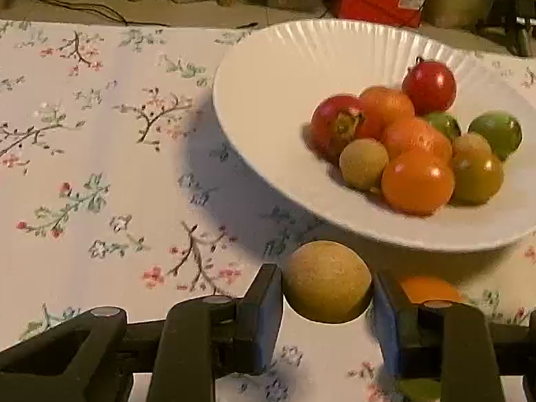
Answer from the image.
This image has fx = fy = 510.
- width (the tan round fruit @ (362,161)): 2 cm
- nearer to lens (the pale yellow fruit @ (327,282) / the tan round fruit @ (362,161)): the pale yellow fruit
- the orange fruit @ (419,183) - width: 4 cm
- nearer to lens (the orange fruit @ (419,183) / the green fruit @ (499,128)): the orange fruit
